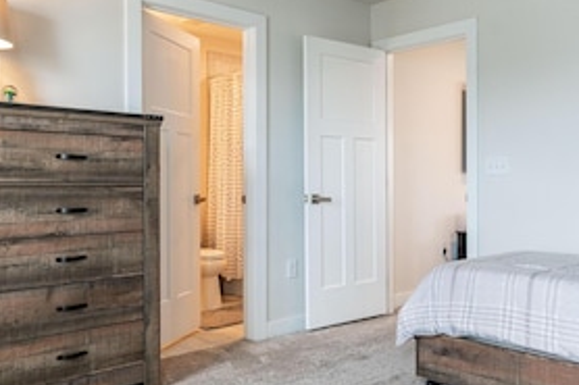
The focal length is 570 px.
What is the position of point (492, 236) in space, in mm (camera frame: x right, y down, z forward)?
(1359, 289, 3706)

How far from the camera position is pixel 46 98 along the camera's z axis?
116 inches

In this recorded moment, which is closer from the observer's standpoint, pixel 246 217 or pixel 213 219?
pixel 246 217

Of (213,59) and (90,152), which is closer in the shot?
(90,152)

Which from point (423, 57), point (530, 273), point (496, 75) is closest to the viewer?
point (530, 273)

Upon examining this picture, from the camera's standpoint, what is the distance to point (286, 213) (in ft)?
12.9

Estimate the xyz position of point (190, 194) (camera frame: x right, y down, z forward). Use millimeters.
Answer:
(-641, 13, 3860)

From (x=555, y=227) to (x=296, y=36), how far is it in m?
2.14

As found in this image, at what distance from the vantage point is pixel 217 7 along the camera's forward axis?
3594 millimetres

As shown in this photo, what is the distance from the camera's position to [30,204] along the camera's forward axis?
245 centimetres

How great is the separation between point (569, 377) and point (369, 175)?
2300mm

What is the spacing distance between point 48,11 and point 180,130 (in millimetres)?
1059

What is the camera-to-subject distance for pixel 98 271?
104 inches

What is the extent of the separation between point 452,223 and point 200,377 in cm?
302

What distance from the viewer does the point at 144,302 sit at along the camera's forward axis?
2771mm

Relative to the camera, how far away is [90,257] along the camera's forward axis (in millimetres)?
2610

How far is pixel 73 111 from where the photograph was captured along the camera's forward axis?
8.34 ft

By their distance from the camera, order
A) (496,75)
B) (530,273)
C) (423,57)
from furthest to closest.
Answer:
(423,57) > (496,75) > (530,273)

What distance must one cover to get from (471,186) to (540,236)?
1.84 ft

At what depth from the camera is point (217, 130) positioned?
5.27 m

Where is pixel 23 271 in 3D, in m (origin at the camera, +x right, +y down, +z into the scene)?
(-1.08, 0.32, 2.43)

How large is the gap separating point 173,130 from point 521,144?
2213mm

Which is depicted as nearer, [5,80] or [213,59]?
[5,80]
